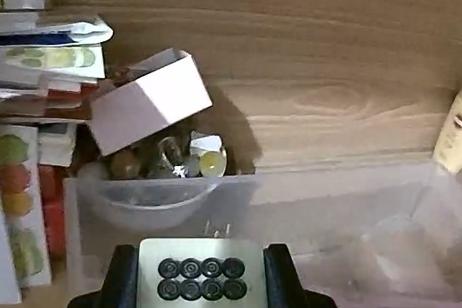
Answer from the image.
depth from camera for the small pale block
About 0.109 m from the camera.
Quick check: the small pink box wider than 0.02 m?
Yes
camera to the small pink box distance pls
Depth: 0.251 m.
